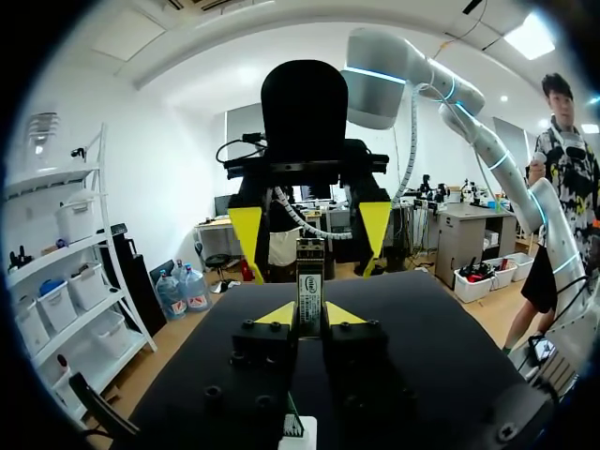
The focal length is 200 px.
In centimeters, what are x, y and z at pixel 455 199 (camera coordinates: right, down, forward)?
(210.4, -43.4, 225.5)

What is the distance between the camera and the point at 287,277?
2.105 metres

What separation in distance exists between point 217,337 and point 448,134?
3707 mm

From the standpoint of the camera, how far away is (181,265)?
1802mm

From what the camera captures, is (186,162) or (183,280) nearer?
(183,280)

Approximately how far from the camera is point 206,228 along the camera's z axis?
2.490m

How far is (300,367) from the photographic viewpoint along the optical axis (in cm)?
30.0

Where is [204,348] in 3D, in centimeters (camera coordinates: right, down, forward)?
(-23.3, 26.6, 33.7)

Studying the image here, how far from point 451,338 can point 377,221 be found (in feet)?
1.172

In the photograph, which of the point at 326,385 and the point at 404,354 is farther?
the point at 404,354

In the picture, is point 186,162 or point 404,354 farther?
point 186,162

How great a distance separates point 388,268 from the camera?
2285 millimetres

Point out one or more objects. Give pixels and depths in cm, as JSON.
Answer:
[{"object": "optical module", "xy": [309, 282], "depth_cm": 10.5}]

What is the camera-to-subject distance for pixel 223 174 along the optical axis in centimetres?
305.1

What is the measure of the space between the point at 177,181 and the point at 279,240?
5.596 ft

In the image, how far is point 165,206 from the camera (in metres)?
1.953

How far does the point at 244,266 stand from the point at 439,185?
249.0 centimetres

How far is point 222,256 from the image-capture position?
7.323 ft
